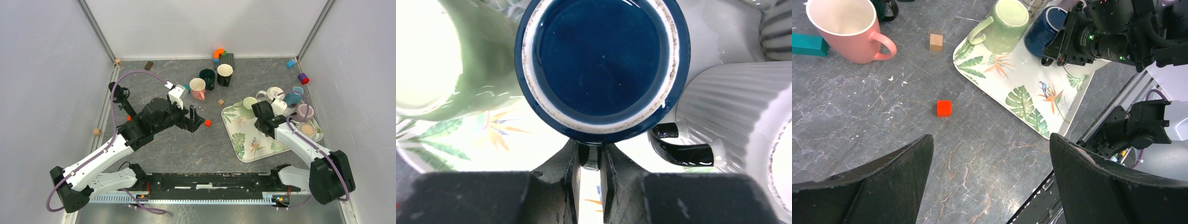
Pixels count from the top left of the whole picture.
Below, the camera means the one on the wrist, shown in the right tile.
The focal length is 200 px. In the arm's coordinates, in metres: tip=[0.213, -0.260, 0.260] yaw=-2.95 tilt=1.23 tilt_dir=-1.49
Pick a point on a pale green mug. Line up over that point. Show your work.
Pale green mug: at (1004, 21)
Going straight down, the gripper lands at: (949, 164)
Gap right in the image ≈ 0.074 m
Gap up in the image ≈ 0.262 m
Image right, in the arm's axes = (cos(yaw), sin(yaw)) = (cos(-2.95), sin(-2.95)) = (-0.982, -0.190)
Image up, in the arm's axes = (-sin(yaw), cos(yaw)) = (0.190, -0.982)
Move = gap right × image right + gap up × image up = 0.074 × (-0.982, -0.190) + 0.262 × (0.190, -0.982) = (-0.023, -0.271) m
Target = tip + move = (0.213, -0.260) + (-0.023, -0.271) = (0.190, -0.531) m
Length of the move = √((-0.023)² + (-0.271)²) = 0.272 m
Lined up to begin with (within 0.02 m)? 0.272 ≥ 0.02, so no
